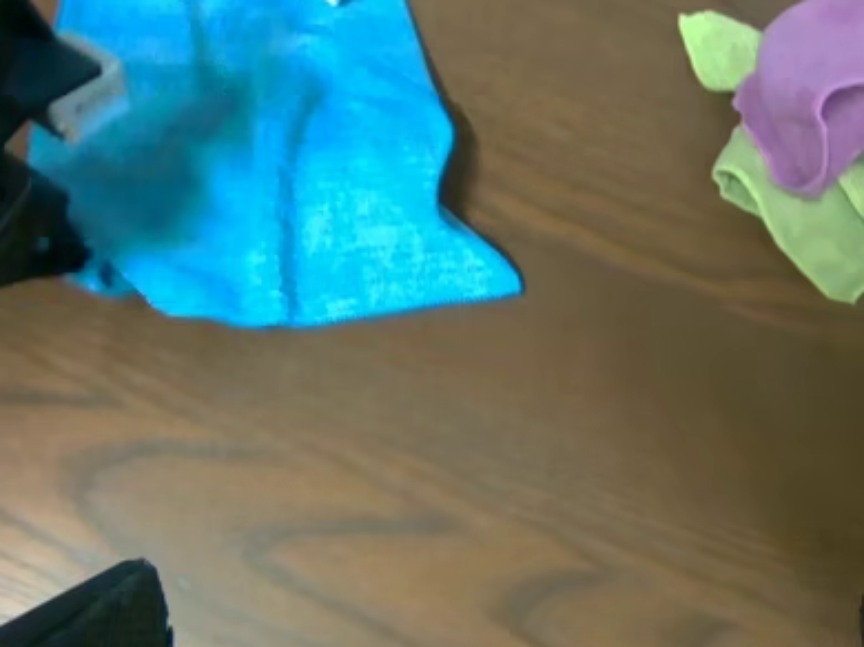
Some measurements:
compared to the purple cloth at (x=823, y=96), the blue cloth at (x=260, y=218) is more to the left in this shot.
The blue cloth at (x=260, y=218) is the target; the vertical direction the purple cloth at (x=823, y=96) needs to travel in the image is down.
